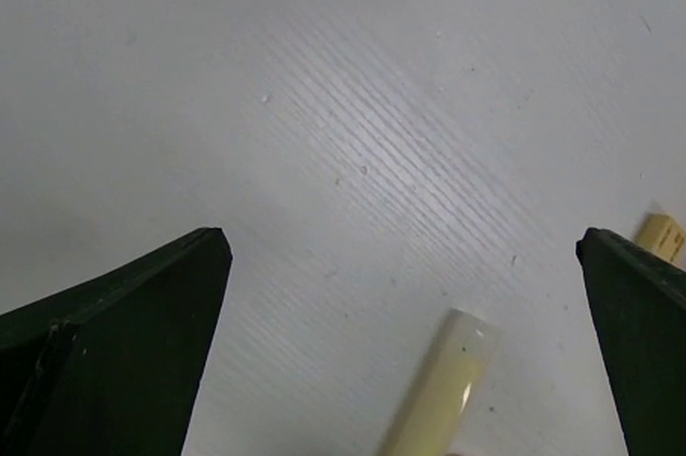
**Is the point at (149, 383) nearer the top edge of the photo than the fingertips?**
No.

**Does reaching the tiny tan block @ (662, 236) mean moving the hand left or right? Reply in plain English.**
Right, I think.

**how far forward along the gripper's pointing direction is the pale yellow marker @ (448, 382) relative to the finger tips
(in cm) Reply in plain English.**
Still 1.2 cm.

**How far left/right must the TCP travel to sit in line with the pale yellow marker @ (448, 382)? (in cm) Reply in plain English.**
I'd say 1.5 cm right.

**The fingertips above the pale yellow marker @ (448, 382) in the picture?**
Yes.

